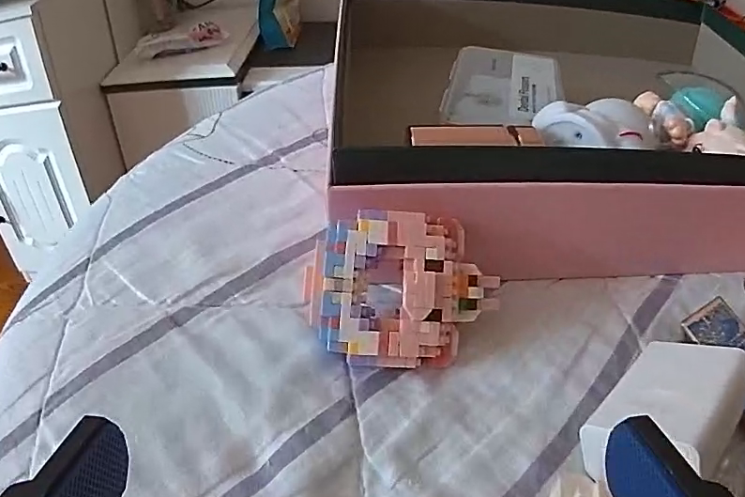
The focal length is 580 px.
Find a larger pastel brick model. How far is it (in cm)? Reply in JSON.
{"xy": [395, 294], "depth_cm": 18.2}
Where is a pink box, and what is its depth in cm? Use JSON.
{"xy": [611, 228], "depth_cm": 20.6}
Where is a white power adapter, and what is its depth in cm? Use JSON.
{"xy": [686, 388], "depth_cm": 15.0}
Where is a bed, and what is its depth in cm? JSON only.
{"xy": [235, 407], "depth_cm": 17.6}
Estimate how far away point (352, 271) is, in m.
0.182
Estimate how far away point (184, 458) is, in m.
0.161
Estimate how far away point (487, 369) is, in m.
0.189
